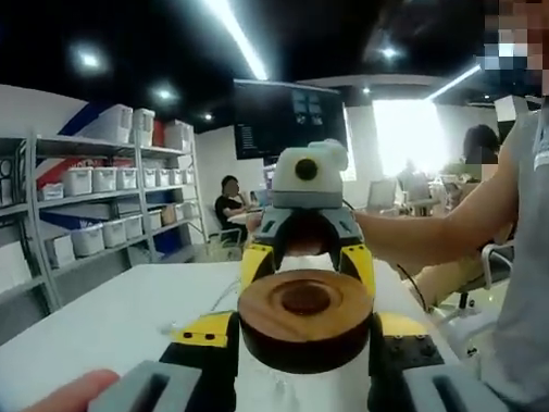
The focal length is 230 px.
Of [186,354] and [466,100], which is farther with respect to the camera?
[466,100]

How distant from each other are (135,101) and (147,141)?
1026 millimetres

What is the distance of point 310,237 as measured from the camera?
0.276m

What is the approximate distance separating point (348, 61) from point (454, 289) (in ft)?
11.849

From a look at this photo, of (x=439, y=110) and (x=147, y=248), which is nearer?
(x=147, y=248)

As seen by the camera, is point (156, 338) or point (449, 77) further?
point (449, 77)

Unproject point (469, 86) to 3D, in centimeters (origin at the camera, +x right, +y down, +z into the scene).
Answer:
(399.6, -265.6, 303.9)

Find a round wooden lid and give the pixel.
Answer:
[306, 313]

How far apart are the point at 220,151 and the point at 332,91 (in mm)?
3944

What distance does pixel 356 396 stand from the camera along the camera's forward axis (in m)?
0.233

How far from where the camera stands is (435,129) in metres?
3.866

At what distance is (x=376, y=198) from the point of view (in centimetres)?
270.5

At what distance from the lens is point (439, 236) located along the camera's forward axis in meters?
0.316

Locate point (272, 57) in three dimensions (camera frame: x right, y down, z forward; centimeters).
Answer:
(-8.4, -221.6, 291.2)

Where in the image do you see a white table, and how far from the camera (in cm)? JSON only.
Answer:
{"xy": [126, 315], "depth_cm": 54.6}

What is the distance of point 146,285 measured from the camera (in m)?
0.793

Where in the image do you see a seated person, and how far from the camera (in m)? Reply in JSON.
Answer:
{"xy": [229, 197], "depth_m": 2.918}

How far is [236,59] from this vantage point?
276.2cm

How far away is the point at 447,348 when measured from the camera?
10.05 inches

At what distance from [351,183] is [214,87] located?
3064 mm
